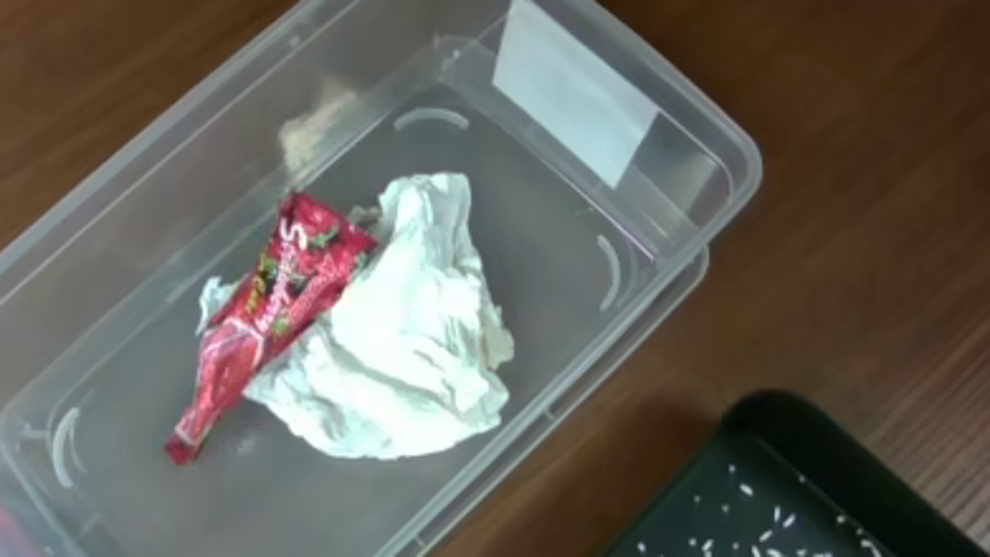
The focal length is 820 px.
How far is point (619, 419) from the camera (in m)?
0.396
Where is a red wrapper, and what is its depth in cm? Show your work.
Location: (310, 262)
Opposite edges: (170, 452), (337, 213)
Apparent span = √((337 - 170)² + (452 - 213)²) = 292 px
Actual span ≈ 13.6 cm
Distance from the camera = focal length · actual span / apparent span = 820 · 13.6 / 292 = 38.2 cm
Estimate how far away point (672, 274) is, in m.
0.319
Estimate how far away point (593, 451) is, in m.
0.392
